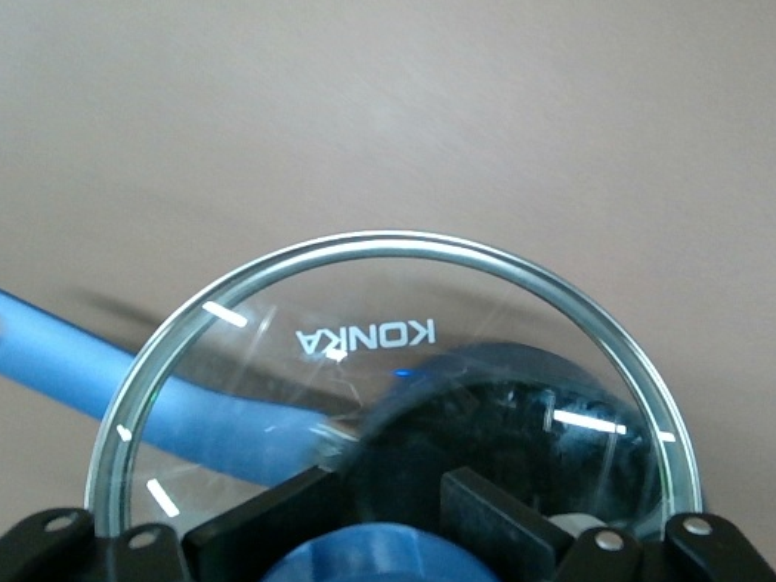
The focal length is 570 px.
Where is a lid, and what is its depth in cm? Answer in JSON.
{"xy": [390, 359], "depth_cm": 16.3}
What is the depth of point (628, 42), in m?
0.294
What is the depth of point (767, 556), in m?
0.321
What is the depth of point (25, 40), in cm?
30.5
